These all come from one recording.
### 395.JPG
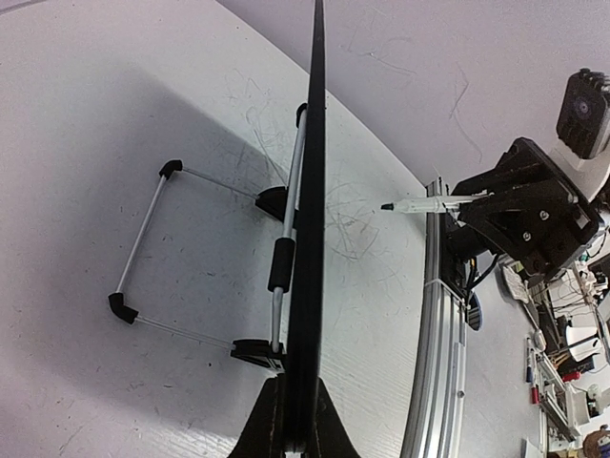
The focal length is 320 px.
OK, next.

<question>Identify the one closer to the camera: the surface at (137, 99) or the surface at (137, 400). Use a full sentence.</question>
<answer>Between the surface at (137, 400) and the surface at (137, 99), the nearer to the camera turns out to be the surface at (137, 400).</answer>
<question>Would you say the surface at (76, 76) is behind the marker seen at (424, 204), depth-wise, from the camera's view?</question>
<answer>Yes</answer>
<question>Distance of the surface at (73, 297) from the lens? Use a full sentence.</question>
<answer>Seen from the camera, the surface at (73, 297) lies at a depth of 19.0 cm.</answer>
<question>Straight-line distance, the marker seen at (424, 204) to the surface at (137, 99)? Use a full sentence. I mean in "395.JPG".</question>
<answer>Measured point to point, the marker seen at (424, 204) and the surface at (137, 99) are 31.0 cm apart.</answer>
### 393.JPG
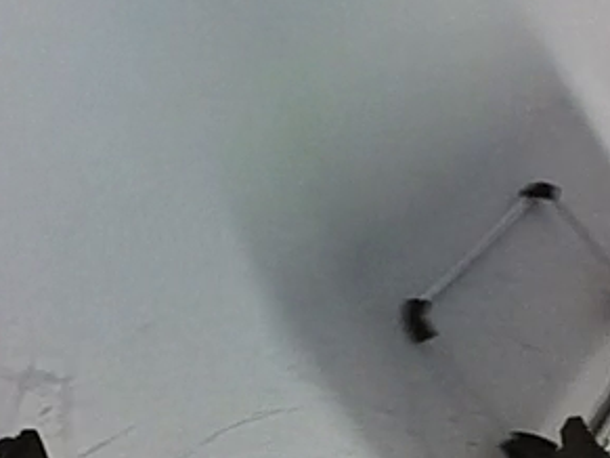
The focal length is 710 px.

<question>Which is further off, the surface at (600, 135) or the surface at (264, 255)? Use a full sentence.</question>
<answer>Of the surface at (600, 135) and the surface at (264, 255), the one with the larger depth is the surface at (600, 135).</answer>
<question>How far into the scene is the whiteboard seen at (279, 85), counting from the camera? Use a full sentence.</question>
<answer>The camera sees the whiteboard seen at (279, 85) at a depth of 42.5 cm.</answer>
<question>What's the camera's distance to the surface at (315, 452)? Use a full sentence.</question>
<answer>The depth of the surface at (315, 452) is 35.6 cm.</answer>
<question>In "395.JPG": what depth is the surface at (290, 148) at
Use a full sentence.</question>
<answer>Measured from the camera, the surface at (290, 148) is 43.1 cm away.</answer>
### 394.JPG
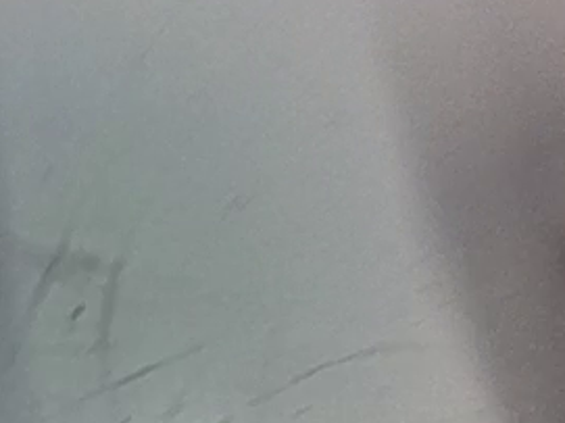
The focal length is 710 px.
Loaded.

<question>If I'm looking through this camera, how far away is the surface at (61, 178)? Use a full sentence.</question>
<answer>The distance between the camera and the surface at (61, 178) comes out to 22.0 cm.</answer>
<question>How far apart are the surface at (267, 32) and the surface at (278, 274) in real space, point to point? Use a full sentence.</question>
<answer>The surface at (267, 32) and the surface at (278, 274) sit about 8.5 cm from each other.</answer>
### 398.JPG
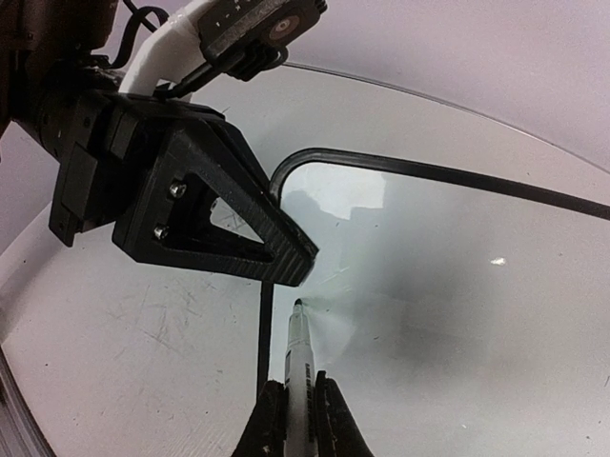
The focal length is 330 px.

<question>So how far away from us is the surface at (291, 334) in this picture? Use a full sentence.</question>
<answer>The surface at (291, 334) appears at a camera distance of 12.1 cm.</answer>
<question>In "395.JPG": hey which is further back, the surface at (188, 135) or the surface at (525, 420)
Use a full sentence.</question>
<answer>Of the surface at (188, 135) and the surface at (525, 420), the more distant from the viewpoint is the surface at (525, 420).</answer>
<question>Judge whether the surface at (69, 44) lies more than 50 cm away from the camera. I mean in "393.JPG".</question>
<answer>No</answer>
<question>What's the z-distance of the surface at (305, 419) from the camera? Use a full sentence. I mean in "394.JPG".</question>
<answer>The surface at (305, 419) appears at a camera distance of 23.8 cm.</answer>
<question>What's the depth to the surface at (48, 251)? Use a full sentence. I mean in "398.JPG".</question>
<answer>The z-distance from the camera to the surface at (48, 251) is 38.9 cm.</answer>
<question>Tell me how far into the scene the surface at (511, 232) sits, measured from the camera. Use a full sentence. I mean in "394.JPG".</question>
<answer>The distance from the camera to the surface at (511, 232) is 27.3 cm.</answer>
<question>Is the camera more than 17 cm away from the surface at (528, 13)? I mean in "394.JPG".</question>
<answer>Yes</answer>
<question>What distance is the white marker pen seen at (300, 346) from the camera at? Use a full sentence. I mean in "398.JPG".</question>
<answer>Looking through the camera, the white marker pen seen at (300, 346) is about 10.8 cm away.</answer>
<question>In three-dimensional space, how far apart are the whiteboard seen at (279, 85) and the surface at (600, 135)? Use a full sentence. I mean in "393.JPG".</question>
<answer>The distance from the whiteboard seen at (279, 85) to the surface at (600, 135) is 27.9 cm.</answer>
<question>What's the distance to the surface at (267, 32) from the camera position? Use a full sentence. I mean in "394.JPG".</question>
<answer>The surface at (267, 32) is at a depth of 24.9 cm.</answer>
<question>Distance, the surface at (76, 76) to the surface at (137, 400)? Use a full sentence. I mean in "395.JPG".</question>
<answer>As the crow flies, the surface at (76, 76) to the surface at (137, 400) is 32.4 cm.</answer>
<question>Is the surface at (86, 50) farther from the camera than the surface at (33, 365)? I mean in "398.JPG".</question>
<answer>No</answer>
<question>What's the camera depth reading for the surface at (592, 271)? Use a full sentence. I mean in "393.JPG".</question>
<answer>The surface at (592, 271) sits 48.1 cm from the camera.</answer>
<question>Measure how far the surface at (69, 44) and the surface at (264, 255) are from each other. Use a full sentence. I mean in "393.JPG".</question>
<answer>The actual distance between the surface at (69, 44) and the surface at (264, 255) is close to 16.0 cm.</answer>
